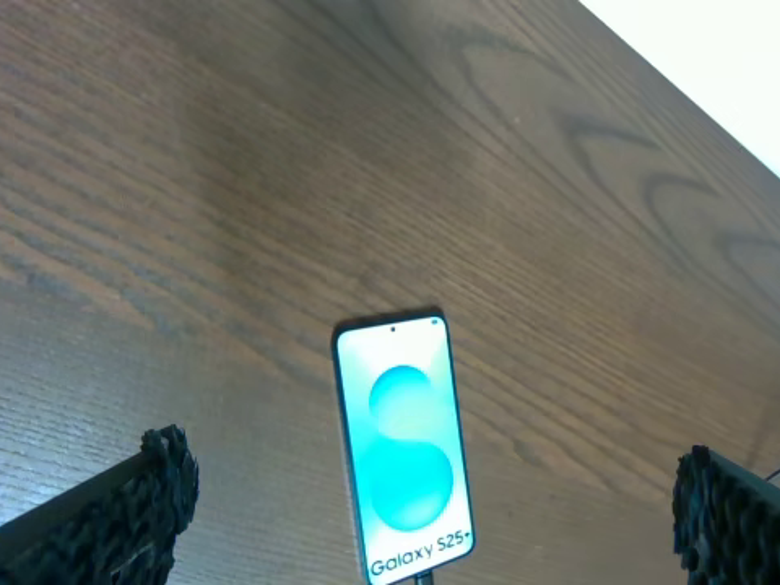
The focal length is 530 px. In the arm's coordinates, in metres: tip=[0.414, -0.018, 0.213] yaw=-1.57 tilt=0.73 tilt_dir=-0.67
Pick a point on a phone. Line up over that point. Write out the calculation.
Phone: at (392, 351)
Spot straight below the gripper: (236, 384)
Gap right in the picture: about 0.088 m
Gap up in the picture: about 0.019 m
Picture right, in the arm's axes = (cos(yaw), sin(yaw)) = (cos(-1.57), sin(-1.57)) = (0.001, -1.000)
Picture up, in the arm's axes = (-sin(yaw), cos(yaw)) = (1.000, 0.001)
Move = gap right * picture right + gap up * picture up = 0.088 * (0.001, -1.000) + 0.019 * (1.000, 0.001) = (0.019, -0.088) m
New position = tip + move = (0.414, -0.018) + (0.019, -0.088) = (0.433, -0.106) m
Distance to move = sqrt(0.019^2 + (-0.088)^2) = 0.090 m
Lined up before the move (within 0.02 m)? 0.090 >= 0.02, so no
